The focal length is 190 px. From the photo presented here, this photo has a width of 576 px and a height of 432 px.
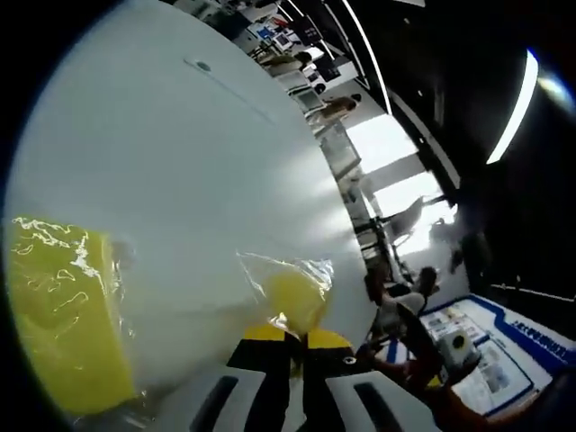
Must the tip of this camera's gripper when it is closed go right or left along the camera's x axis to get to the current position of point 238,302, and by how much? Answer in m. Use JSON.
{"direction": "left", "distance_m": 0.052}

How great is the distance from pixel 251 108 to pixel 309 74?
3127 millimetres

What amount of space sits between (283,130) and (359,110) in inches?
203.23

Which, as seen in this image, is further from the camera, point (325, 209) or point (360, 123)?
point (360, 123)

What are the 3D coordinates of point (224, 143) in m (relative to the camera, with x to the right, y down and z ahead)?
(-0.099, -0.121, 0.224)

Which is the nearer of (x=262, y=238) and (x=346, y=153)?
(x=262, y=238)

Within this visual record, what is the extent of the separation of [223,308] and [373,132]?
5.096 meters

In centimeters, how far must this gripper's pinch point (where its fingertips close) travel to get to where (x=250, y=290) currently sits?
7.0

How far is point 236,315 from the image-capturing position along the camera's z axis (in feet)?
0.495

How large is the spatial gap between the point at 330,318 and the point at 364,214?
1.859 metres

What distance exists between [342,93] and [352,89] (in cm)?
33.7

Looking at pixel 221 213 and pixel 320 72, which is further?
pixel 320 72

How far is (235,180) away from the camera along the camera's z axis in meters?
0.220

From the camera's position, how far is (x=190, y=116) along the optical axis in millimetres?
177

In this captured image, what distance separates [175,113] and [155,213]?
0.134 metres

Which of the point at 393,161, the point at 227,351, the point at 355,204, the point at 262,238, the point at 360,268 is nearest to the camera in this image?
the point at 227,351

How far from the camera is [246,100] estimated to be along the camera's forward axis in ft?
1.102

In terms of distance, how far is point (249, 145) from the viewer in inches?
11.14

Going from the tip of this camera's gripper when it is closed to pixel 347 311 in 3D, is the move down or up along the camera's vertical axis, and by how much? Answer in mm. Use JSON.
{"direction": "down", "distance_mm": 122}

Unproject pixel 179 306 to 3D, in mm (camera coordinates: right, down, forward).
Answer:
(-84, 52, 109)

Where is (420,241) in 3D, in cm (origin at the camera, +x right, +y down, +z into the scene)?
(248.9, 17.9, 329.2)

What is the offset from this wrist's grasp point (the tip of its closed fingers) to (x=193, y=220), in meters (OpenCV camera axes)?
(-0.088, -0.062, 0.025)

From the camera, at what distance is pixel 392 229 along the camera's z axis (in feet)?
2.814

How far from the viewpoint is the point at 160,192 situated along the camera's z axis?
125 mm

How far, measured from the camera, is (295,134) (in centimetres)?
56.1

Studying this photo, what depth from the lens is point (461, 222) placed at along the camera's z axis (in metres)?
0.687

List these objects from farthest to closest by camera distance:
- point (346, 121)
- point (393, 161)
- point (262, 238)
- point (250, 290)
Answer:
point (346, 121) → point (393, 161) → point (262, 238) → point (250, 290)
